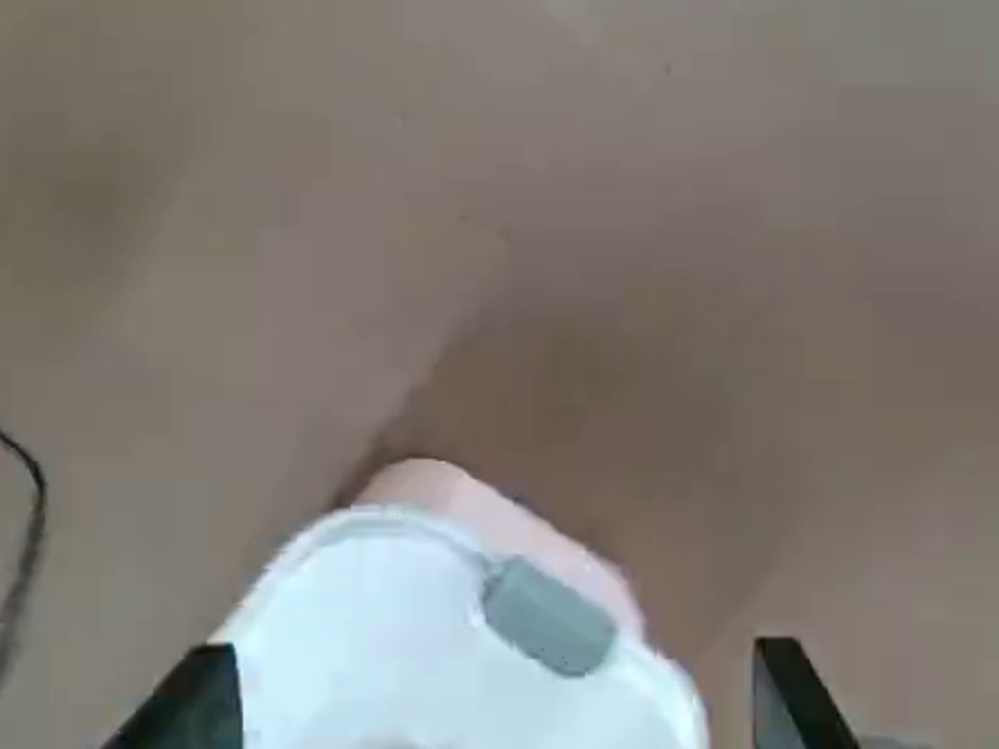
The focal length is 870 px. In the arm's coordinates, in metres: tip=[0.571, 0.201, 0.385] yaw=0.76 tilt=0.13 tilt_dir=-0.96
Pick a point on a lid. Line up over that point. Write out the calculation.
Lid: at (451, 716)
Spot straight below the gripper: (551, 276)
Error right in the picture ≈ -0.045 m
Error up in the picture ≈ -0.184 m
Picture right, in the arm's axes = (cos(yaw), sin(yaw)) = (cos(0.76), sin(0.76)) = (0.725, 0.689)
Picture up, in the arm's axes = (-sin(yaw), cos(yaw)) = (-0.689, 0.725)
Move = error right · picture right + error up · picture up = -0.045 · (0.725, 0.689) + (-0.184) · (-0.689, 0.725) = (0.094, -0.164) m
Goal = tip + move = (0.571, 0.201) + (0.094, -0.164) = (0.665, 0.037) m
Distance to move = √(0.094² + (-0.164)²) = 0.189 m
Lined up before moving (within 0.02 m)? 0.189 ≥ 0.02, so no
